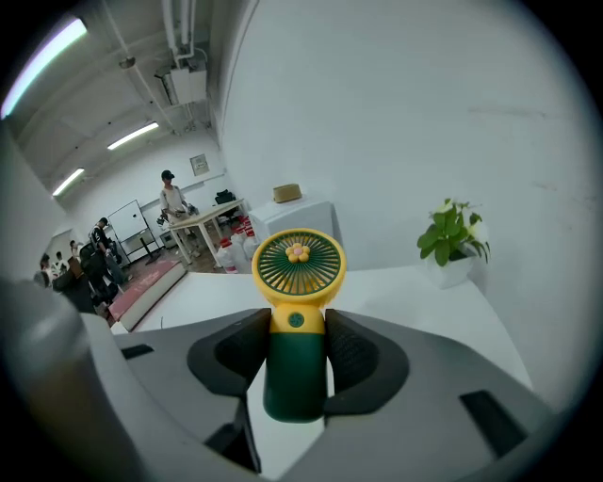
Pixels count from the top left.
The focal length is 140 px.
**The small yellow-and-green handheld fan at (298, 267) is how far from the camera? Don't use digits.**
Twelve centimetres.

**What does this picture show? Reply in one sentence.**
A gripper holds a small yellow and green handheld fan above a white table, with a potted plant to the right and people in the room behind.

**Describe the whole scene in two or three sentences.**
In a wide, fisheye-style view, a two-fingered gripper grips a yellow and green handheld fan over a white table beside a plain wall. A leafy green plant in a white pot stands on the right side of the table. On the left, the room extends back with several people, a wooden table, a whiteboard and bright ceiling lights.

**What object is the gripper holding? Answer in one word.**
Fan

